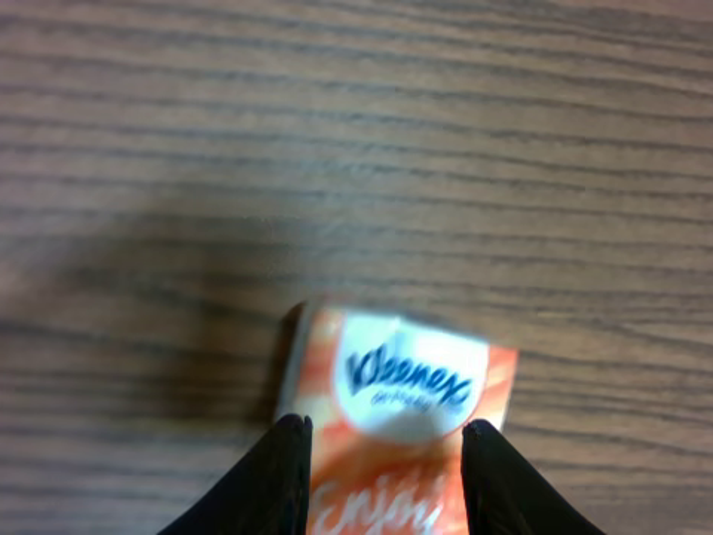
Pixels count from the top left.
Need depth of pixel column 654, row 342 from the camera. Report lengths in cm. 15.2 centimeters
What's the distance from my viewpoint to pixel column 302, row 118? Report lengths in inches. 5.0 inches
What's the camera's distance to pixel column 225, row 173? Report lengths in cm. 12.2 centimeters
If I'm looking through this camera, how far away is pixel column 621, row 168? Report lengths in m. 0.149 meters
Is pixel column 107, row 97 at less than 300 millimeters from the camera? yes
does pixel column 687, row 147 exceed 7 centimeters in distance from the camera yes
